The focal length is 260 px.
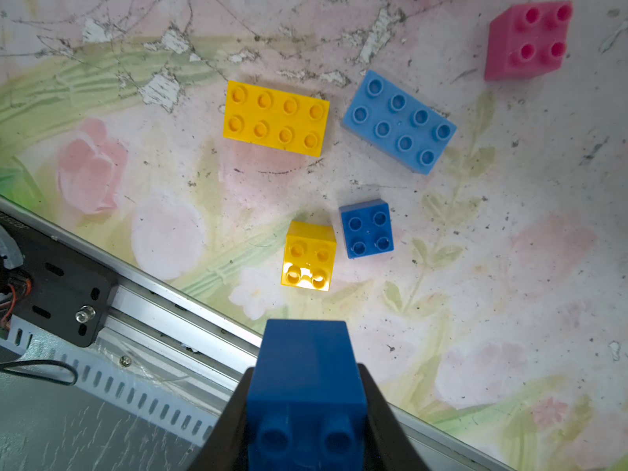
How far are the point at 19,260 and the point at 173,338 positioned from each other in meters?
0.127

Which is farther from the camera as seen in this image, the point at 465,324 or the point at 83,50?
the point at 465,324

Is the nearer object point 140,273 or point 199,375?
point 140,273

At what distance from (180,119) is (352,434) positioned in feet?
0.641

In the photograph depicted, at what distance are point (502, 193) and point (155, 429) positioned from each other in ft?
1.142

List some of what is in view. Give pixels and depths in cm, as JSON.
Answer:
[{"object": "yellow square brick", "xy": [309, 254], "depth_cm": 16.4}, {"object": "pink square brick", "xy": [527, 40], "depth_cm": 15.2}, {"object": "dark blue square brick", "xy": [366, 228], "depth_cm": 18.0}, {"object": "yellow oblong brick", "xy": [276, 118], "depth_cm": 16.1}, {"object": "light blue oblong brick", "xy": [400, 122], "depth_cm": 16.3}, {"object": "aluminium rail", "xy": [172, 293], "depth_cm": 21.3}]

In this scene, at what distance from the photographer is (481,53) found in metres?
0.171

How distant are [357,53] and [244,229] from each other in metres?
0.137

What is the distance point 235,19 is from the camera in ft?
0.539

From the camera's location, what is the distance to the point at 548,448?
0.253 meters

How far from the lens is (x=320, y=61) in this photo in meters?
0.171

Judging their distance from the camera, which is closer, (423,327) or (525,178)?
(525,178)

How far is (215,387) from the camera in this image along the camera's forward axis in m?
0.233

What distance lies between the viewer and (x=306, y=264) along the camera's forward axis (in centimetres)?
16.5

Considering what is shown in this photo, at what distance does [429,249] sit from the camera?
0.670ft

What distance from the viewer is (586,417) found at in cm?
24.4

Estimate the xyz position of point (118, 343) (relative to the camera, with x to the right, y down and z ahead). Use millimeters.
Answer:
(-168, 86, 220)

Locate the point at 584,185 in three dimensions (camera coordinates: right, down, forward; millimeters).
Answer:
(188, -32, 192)
